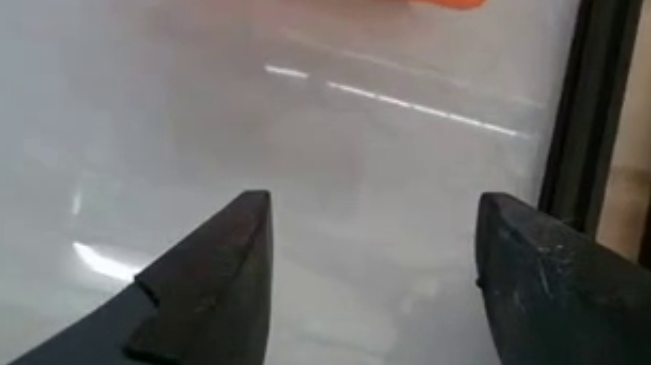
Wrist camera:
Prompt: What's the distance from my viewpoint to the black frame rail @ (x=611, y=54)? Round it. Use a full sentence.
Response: In this image, the depth of the black frame rail @ (x=611, y=54) is roughly 0.31 meters.

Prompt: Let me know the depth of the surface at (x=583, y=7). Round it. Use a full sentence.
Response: From where the picture was taken, the surface at (x=583, y=7) is about 0.31 meters away.

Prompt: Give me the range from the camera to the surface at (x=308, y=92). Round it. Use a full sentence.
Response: The surface at (x=308, y=92) sits 0.31 meters from the camera.

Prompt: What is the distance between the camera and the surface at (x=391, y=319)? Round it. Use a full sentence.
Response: Looking through the camera, the surface at (x=391, y=319) is about 0.32 meters away.

